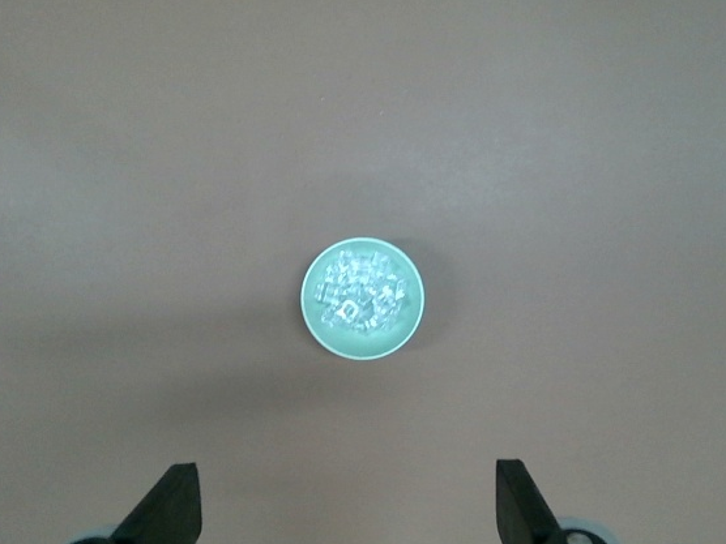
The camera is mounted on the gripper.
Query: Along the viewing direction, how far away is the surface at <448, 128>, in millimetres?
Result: 586 mm.
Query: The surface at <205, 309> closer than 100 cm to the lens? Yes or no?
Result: Yes.
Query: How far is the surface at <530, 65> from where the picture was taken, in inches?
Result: 22.7 in.
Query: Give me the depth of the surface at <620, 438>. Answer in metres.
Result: 0.609 m.
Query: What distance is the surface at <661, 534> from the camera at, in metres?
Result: 0.618 m.
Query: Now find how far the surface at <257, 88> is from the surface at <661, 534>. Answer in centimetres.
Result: 74.4 cm.
